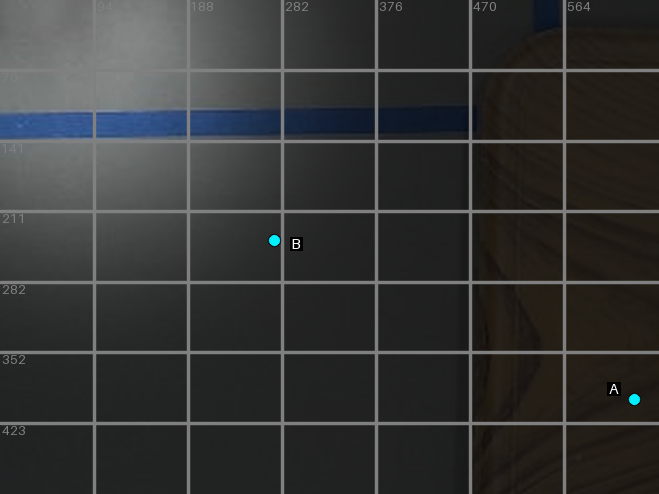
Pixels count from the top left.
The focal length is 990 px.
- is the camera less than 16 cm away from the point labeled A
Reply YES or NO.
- NO.
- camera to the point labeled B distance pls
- 37.3 cm.
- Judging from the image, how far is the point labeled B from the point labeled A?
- 14.3 cm.
